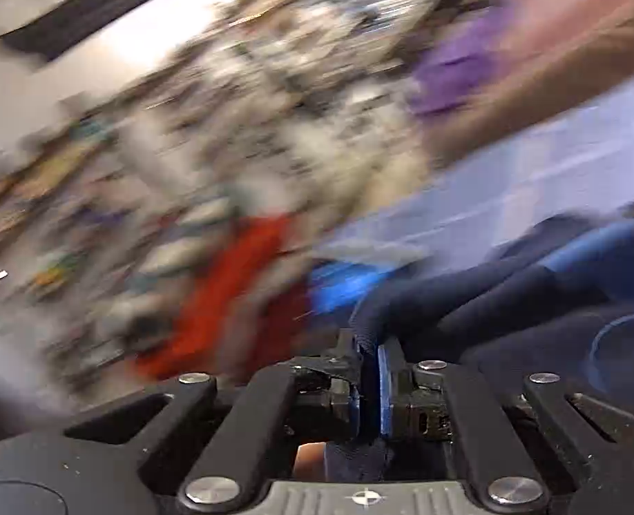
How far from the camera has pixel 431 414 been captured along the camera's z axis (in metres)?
0.09

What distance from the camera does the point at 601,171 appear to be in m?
0.43

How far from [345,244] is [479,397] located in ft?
2.35

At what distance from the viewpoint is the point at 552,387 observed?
0.08 meters

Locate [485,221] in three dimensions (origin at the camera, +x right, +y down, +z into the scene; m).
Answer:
(0.194, -0.041, 0.569)

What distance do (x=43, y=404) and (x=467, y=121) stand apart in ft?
8.32

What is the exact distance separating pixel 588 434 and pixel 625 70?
929 mm

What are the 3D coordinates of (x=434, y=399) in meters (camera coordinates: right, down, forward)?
(0.022, 0.027, 0.093)

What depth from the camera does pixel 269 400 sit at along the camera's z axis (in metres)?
0.09

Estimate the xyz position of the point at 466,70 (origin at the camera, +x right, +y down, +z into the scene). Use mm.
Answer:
(317, -403, 1022)

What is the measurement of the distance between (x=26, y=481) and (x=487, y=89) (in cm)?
105.6

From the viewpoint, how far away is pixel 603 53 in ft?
2.49

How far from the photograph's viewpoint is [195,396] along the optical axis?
0.281 feet

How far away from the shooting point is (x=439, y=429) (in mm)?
90

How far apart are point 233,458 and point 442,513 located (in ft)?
0.10

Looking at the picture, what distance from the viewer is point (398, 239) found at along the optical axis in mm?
726

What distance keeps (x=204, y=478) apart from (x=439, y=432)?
0.05m

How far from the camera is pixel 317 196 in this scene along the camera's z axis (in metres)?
3.73
